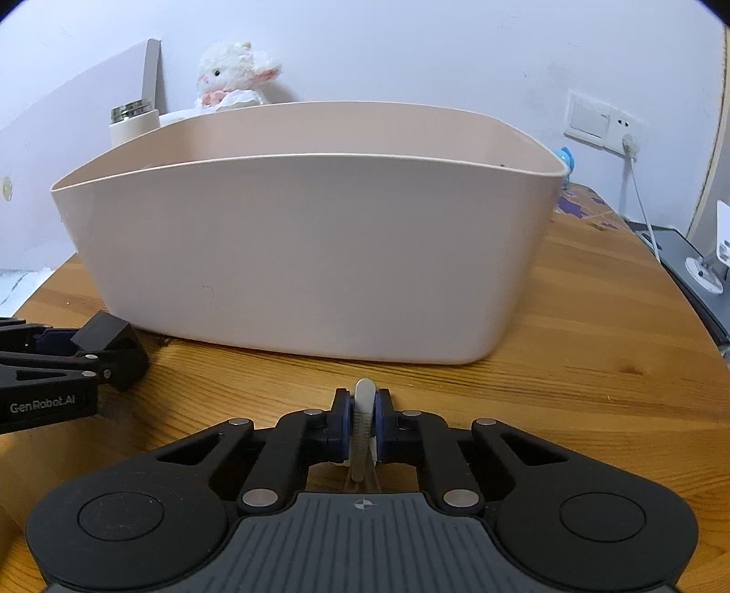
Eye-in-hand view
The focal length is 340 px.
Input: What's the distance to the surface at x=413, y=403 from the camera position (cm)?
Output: 17.5 cm
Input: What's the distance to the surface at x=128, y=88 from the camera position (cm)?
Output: 44.2 cm
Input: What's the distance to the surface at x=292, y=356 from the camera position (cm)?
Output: 19.6 cm
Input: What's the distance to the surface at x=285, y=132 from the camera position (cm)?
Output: 27.6 cm
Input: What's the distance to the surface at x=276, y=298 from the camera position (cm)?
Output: 14.8 cm
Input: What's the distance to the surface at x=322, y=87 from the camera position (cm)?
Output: 50.0 cm
